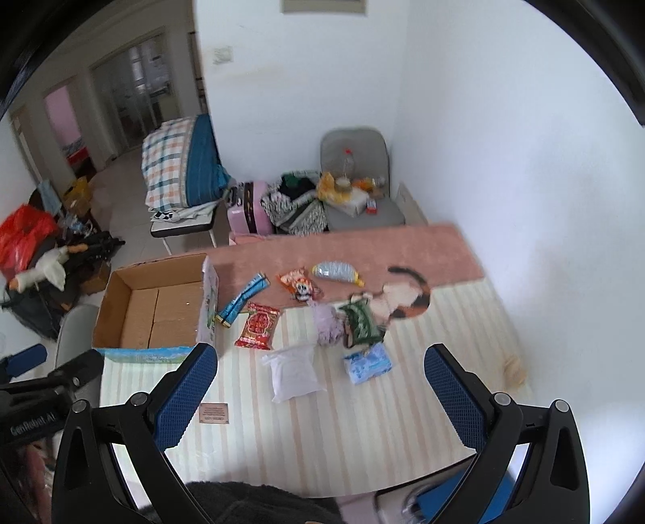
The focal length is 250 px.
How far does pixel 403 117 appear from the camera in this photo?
1.001 m

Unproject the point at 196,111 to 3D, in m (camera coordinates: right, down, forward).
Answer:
(-1.887, -2.491, 2.878)

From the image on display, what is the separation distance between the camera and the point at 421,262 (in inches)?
27.59

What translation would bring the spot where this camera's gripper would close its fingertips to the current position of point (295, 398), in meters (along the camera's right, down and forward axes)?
(-0.051, 0.230, 0.356)

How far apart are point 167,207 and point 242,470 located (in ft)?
4.292

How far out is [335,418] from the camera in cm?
45.9

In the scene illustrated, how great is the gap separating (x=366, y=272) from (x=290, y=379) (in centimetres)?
35.6

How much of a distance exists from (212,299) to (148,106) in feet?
14.190

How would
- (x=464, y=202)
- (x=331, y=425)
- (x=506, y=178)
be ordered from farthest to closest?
1. (x=464, y=202)
2. (x=506, y=178)
3. (x=331, y=425)

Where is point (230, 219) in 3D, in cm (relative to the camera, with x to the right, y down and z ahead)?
(-45.5, -28.2, 120.9)

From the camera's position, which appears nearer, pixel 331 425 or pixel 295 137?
pixel 331 425

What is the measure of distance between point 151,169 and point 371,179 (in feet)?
4.179

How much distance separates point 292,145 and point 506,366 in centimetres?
134.9

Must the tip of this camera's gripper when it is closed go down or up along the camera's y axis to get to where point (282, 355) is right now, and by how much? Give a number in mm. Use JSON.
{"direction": "down", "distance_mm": 132}

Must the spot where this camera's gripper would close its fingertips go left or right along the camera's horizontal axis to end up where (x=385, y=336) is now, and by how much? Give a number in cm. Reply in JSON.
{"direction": "right", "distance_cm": 15.7}

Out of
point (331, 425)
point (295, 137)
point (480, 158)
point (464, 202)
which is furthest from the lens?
point (295, 137)

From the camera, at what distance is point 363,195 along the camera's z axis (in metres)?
1.211

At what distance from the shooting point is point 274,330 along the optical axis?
1.893 feet

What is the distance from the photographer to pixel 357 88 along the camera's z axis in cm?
96.7

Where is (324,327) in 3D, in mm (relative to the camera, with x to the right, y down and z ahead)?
(13, 120, 551)

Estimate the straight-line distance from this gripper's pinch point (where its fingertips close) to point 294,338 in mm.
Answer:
457

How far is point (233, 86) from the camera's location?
0.893 metres

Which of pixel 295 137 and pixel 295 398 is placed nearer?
pixel 295 398

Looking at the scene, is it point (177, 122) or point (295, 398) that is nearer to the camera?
point (295, 398)

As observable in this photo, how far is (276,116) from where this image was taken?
41.98 inches

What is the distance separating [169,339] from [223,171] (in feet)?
3.374

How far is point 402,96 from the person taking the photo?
0.944m
